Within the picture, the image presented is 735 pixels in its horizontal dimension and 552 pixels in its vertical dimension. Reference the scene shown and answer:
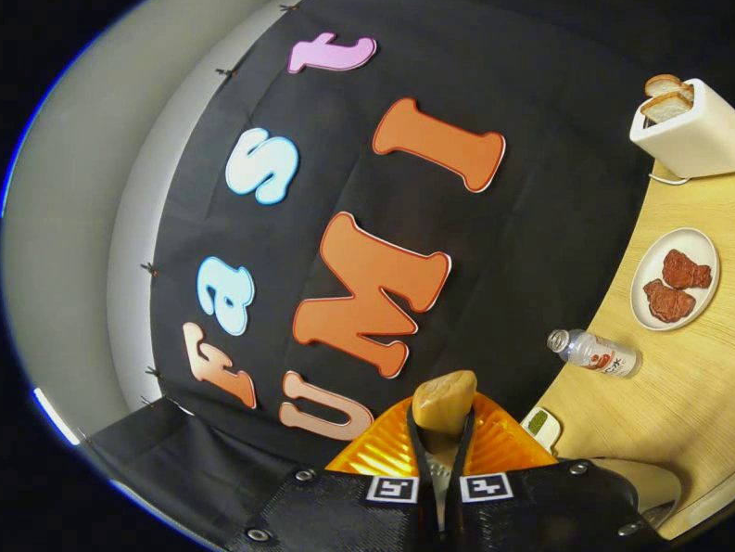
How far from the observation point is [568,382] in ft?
1.823

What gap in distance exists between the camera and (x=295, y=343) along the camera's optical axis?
76.7 centimetres

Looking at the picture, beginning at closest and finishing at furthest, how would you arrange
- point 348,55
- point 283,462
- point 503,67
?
1. point 503,67
2. point 348,55
3. point 283,462

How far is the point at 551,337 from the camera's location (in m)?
0.407

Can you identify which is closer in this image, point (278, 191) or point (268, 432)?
point (278, 191)

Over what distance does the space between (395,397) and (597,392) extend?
19.76 inches

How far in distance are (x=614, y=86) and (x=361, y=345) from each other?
40.94 inches

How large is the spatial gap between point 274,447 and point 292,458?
8.0 cm

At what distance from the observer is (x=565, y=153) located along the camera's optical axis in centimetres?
52.3

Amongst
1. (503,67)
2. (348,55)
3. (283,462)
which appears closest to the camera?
(503,67)

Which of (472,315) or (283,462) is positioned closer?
(472,315)

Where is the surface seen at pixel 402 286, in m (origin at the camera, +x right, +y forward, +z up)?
(0.079, 0.669, -0.026)

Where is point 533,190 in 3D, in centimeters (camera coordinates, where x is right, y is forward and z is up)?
(36.4, 56.5, 21.9)

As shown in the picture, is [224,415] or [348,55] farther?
[224,415]

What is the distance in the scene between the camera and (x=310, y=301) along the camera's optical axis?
0.724 m

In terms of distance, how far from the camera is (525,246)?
595 mm

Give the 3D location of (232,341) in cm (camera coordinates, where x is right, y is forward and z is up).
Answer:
(-42.5, 82.9, -22.7)

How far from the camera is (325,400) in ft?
2.597

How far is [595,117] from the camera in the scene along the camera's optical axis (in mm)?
470

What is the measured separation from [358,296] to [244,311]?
1.162ft

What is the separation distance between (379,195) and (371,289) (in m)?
0.244

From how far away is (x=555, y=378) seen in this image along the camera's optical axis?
2.071 feet

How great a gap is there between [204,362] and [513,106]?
4.144 feet
